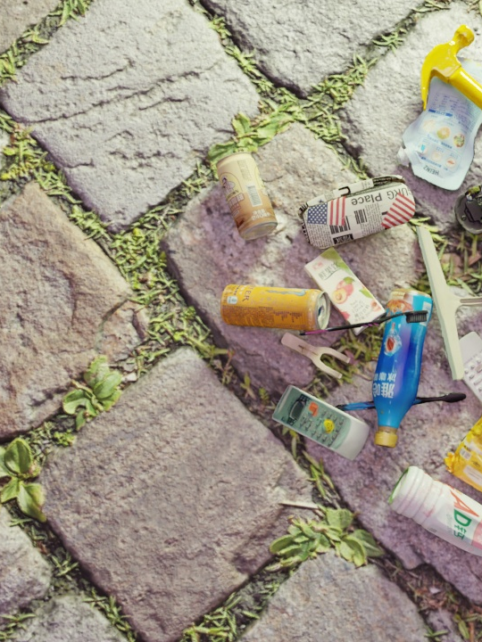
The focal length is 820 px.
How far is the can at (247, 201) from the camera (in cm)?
118.0
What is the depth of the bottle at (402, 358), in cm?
114.0
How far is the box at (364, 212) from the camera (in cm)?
116.6
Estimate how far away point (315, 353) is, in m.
1.144
